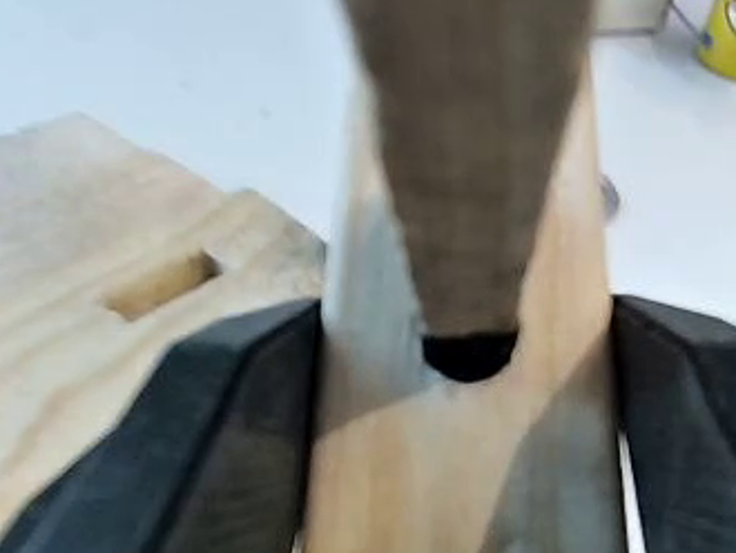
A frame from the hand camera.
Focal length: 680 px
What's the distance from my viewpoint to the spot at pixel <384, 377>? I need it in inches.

Roughly 3.6 in.

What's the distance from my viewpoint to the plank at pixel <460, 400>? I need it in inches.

Roughly 3.5 in.

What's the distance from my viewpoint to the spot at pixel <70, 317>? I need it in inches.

Roughly 7.9 in.

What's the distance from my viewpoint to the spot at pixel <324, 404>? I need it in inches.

Roughly 3.6 in.

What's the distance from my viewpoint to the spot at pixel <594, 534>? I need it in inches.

Roughly 3.2 in.

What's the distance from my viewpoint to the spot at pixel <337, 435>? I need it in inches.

Roughly 3.5 in.

